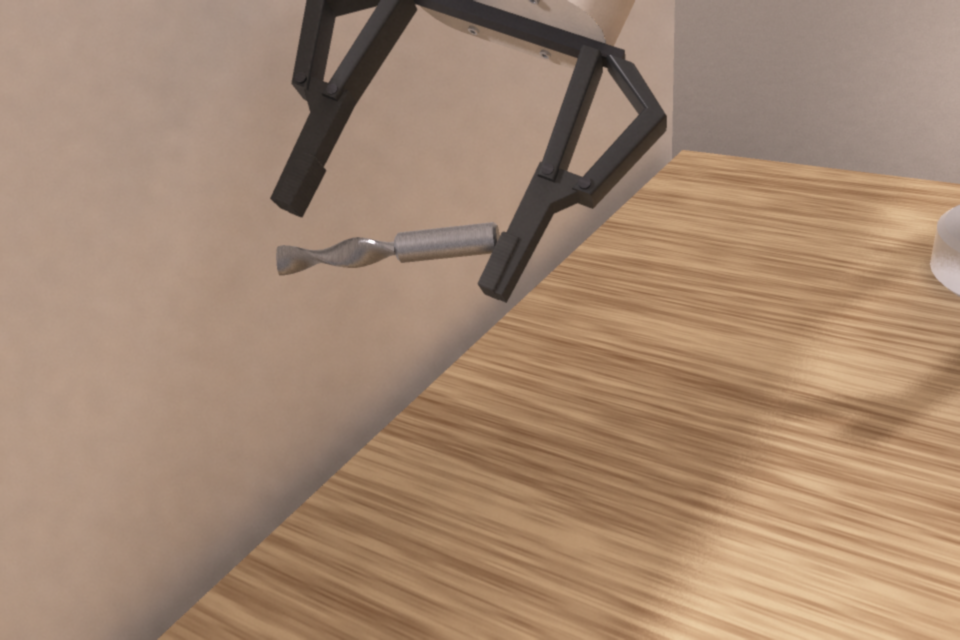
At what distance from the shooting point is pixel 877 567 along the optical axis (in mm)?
403

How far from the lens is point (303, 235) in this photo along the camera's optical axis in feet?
1.485

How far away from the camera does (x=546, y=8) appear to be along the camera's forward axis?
0.352 meters

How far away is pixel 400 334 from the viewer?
1.779 ft

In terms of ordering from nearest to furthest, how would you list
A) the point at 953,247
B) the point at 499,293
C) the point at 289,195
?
the point at 499,293 < the point at 289,195 < the point at 953,247

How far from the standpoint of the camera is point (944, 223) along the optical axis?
0.598 m

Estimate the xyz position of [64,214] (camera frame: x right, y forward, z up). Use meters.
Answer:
(-0.153, 0.340, 0.039)

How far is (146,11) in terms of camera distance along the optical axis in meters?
0.351

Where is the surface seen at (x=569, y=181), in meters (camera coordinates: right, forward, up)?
(0.033, 0.344, 0.052)

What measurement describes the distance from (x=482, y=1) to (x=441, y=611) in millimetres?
258

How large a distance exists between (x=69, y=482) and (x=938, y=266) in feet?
1.714

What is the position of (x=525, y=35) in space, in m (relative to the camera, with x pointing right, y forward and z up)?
(0.018, 0.367, 0.113)

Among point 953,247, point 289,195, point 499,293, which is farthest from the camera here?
point 953,247

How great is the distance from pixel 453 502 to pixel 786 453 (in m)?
0.172

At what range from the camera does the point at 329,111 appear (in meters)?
0.370

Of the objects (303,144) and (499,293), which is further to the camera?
(303,144)

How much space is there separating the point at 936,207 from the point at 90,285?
0.604 meters

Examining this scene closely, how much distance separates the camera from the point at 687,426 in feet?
1.635

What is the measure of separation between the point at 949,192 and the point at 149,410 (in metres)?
0.615

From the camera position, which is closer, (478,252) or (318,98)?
(478,252)

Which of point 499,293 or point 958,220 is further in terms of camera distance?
point 958,220

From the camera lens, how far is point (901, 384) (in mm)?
514

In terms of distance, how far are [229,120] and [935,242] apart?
456 millimetres
